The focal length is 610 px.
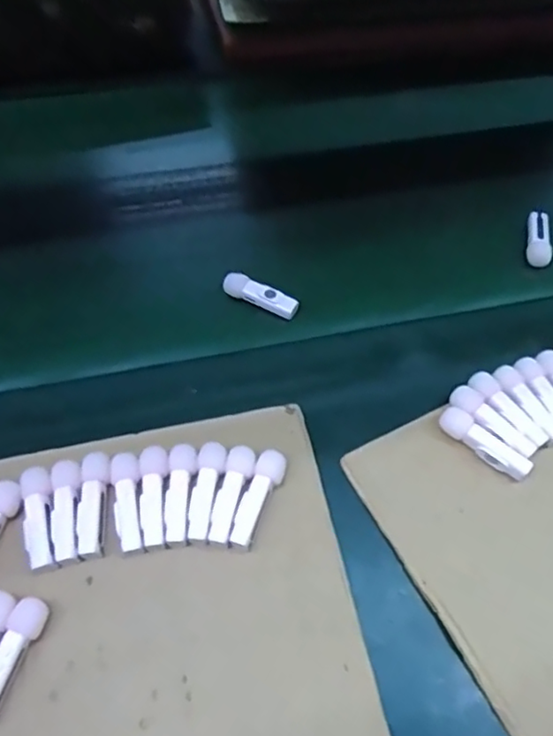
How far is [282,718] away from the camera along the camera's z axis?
33.9cm

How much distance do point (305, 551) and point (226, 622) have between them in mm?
62

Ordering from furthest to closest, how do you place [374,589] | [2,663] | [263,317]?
[263,317], [374,589], [2,663]

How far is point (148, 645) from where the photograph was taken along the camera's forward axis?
1.172 ft

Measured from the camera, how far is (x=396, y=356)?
0.47m

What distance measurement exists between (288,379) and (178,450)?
0.10 m

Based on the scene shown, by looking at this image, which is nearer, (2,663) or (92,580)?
(2,663)

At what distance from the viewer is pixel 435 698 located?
344 millimetres

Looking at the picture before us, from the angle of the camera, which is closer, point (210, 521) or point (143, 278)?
point (210, 521)

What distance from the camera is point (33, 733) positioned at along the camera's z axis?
0.33 metres

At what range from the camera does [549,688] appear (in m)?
0.35

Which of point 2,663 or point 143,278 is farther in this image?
point 143,278

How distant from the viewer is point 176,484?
0.39 metres

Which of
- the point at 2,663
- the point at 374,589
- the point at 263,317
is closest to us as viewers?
the point at 2,663

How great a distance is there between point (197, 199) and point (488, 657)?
0.44m

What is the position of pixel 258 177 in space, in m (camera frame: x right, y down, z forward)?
(-0.018, -0.184, 0.587)

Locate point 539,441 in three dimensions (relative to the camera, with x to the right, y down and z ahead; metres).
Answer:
(0.177, 0.050, 0.411)

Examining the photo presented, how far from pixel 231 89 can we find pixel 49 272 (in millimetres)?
334

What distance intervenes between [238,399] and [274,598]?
14.0cm

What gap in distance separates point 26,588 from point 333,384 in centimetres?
24.1

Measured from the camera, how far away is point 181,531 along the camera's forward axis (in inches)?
14.93

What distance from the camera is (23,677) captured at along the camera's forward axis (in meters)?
0.35

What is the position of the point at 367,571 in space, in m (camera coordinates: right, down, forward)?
(0.056, 0.125, 0.379)
